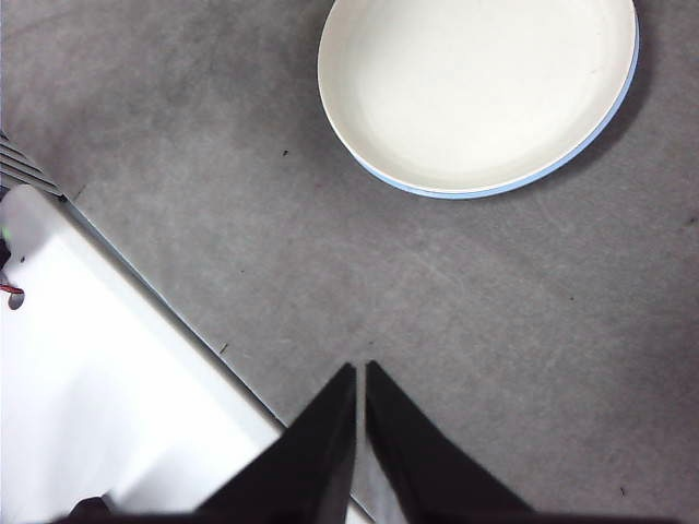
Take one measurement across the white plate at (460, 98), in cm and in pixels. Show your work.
Real span: about 19.3 cm
Opposite edges: (322, 99), (622, 99)
Apparent span = 622 - 322 = 300 px
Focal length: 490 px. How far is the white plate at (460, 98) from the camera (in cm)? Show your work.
Depth = focal length * real span / apparent span = 490 * 19.3 / 300 = 31.5 cm
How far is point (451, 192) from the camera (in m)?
0.311
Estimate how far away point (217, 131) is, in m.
0.415
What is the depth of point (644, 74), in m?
0.310
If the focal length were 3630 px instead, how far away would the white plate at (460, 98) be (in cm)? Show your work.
Depth = focal length * real span / apparent span = 3630 * 19.3 / 300 = 233.5 cm
